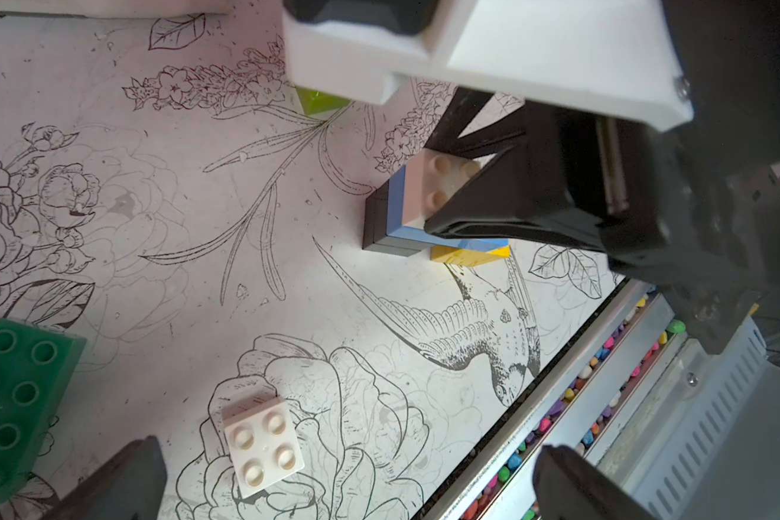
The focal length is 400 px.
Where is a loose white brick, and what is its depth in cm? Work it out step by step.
Location: (264, 444)
Edges: (228, 450), (295, 431)
Span in pixels = √((295 − 228)² + (450 − 431)²) = 70 px
Real span ≈ 3.2 cm
Distance from the camera = focal length × real span / span in pixels = 400 × 3.2 / 70 = 18.3 cm
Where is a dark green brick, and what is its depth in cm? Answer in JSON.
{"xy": [0, 410], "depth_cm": 16.4}
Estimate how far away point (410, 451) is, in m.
0.233
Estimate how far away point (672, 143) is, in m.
0.099
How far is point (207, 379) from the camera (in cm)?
20.7
